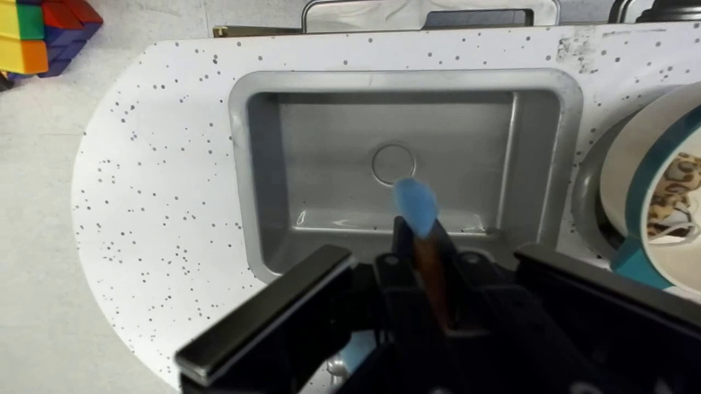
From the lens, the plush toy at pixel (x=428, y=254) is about 14 centimetres away.
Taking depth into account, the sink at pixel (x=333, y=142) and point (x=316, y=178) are 4 centimetres apart.
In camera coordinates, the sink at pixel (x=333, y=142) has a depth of 37 centimetres.
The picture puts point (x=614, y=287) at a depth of 11 centimetres.
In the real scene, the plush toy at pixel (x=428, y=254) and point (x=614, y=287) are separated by 5 centimetres, point to point.
